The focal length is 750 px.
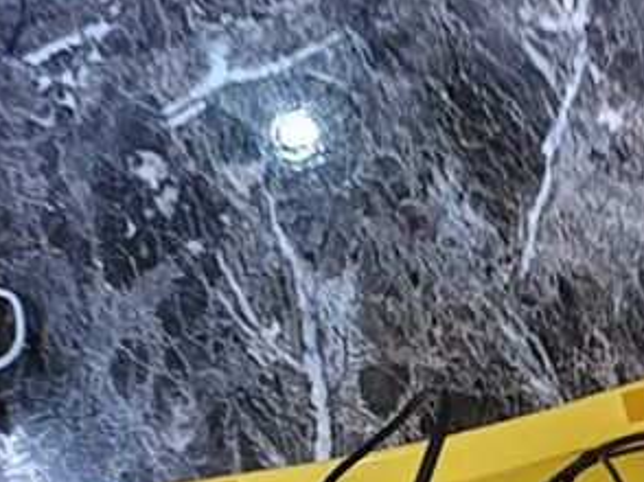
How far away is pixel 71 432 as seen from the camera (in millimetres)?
241

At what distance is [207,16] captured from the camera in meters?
0.274

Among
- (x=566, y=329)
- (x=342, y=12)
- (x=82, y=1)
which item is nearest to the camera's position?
(x=566, y=329)

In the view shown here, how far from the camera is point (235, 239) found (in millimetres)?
249

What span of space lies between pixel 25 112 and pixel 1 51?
0.035 m

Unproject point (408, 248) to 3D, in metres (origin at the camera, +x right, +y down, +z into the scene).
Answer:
(0.028, 0.002, 0.238)

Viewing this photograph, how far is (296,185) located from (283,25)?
63mm

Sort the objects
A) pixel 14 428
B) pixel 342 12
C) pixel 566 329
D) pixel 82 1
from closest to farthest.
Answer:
1. pixel 566 329
2. pixel 14 428
3. pixel 342 12
4. pixel 82 1

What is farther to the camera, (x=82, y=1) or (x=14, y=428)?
(x=82, y=1)

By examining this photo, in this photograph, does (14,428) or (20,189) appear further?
(20,189)

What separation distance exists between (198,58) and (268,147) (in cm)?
4.7

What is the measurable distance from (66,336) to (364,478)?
0.142 meters

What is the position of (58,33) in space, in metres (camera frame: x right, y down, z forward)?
(-0.108, -0.083, 0.285)

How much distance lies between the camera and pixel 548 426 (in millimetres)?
144

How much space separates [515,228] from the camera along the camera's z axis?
0.234 meters

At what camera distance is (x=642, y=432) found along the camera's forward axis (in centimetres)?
14.3

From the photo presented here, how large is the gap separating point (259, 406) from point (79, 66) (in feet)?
0.486

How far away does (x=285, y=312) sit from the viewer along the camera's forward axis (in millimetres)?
240

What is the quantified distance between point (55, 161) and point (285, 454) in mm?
136

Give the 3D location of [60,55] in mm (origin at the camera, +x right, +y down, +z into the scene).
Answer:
(-105, -73, 281)

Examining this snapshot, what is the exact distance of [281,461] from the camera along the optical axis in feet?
0.746

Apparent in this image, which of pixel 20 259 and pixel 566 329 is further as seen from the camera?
pixel 20 259

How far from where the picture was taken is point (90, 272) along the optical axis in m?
0.254
